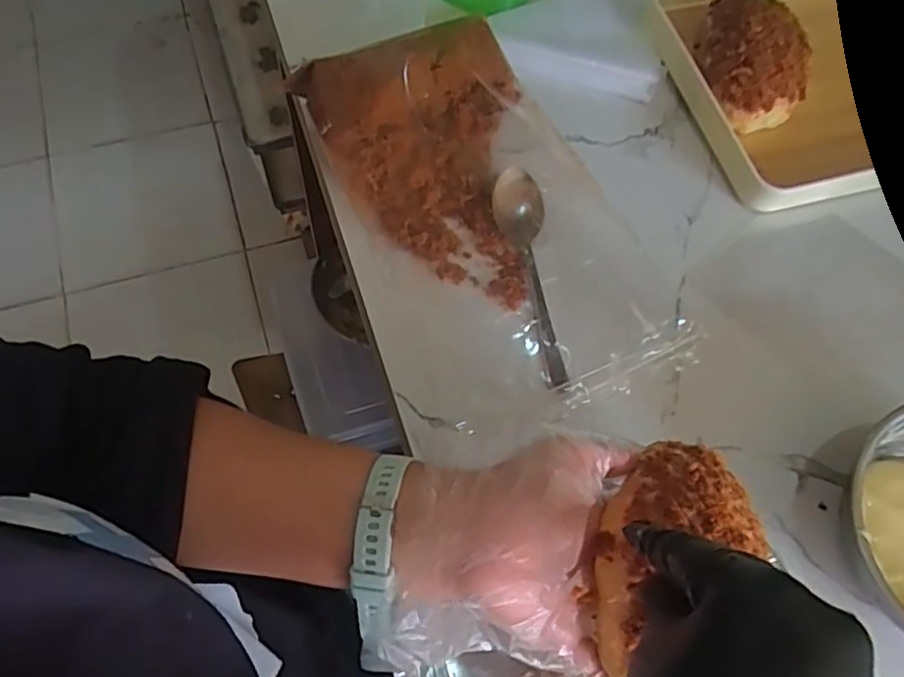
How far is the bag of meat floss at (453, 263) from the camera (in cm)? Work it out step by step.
Edge pixels: (463, 19), (599, 437)
Physical size: about 30.9 cm
Size in the image = sqrt((599 - 463)^2 + (437 - 19)^2) = 440 px
Focal length: about 640 px
Distance from the camera = focal length * physical size / size in the image = 640 * 30.9 / 440 = 44.9 cm
